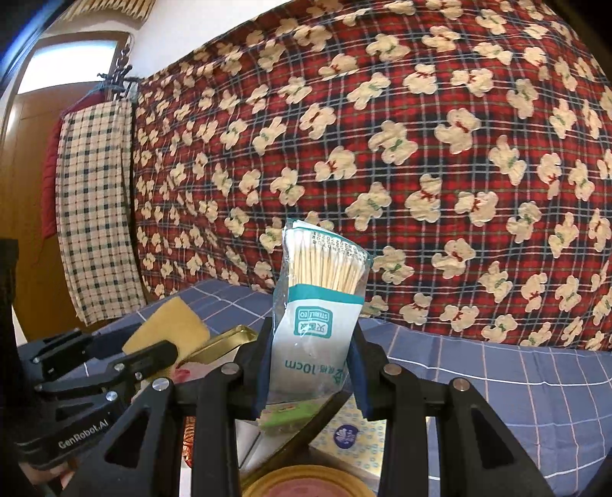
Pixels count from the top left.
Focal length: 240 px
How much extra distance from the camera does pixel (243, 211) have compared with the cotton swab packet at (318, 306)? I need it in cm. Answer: 39.8
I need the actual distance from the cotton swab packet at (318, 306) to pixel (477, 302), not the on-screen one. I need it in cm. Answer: 38.8
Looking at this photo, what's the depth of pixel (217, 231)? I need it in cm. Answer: 56.7
